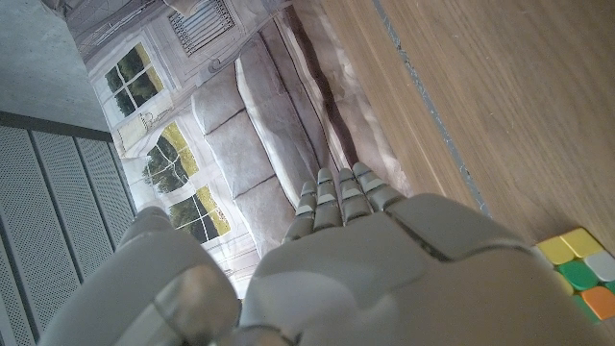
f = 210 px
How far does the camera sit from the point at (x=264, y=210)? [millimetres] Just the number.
576
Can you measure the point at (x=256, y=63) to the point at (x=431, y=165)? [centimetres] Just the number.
49.4
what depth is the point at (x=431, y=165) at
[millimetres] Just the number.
394
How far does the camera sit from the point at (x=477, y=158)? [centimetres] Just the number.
26.8
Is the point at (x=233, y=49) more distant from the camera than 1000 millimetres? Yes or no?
No.
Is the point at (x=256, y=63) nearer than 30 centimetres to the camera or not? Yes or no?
No.
